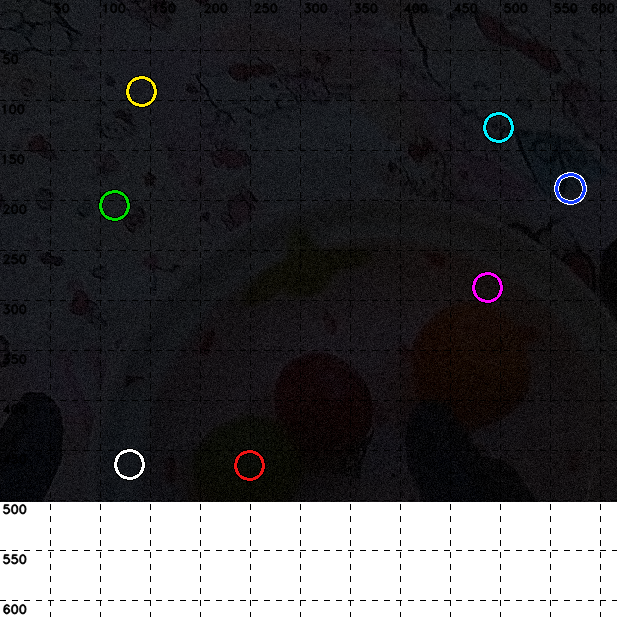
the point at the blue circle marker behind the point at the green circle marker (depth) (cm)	3.6
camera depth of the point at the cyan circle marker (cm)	24.8
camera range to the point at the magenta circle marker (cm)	20.7
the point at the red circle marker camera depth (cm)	14.6
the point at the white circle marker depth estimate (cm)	14.4
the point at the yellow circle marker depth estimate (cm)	23.7
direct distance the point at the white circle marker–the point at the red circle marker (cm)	3.5
